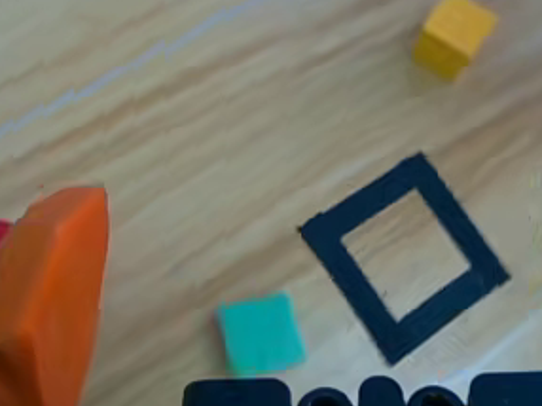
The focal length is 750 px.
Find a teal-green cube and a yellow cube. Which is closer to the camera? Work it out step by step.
Teal-green cube: pixel (262, 338), depth: about 41.6 cm
Yellow cube: pixel (461, 23), depth: about 49.4 cm
Compare the depths: 41.6 < 49.4
Closer: teal-green cube
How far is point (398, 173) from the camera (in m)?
0.498
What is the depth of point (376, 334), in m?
0.462
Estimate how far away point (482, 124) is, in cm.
51.5
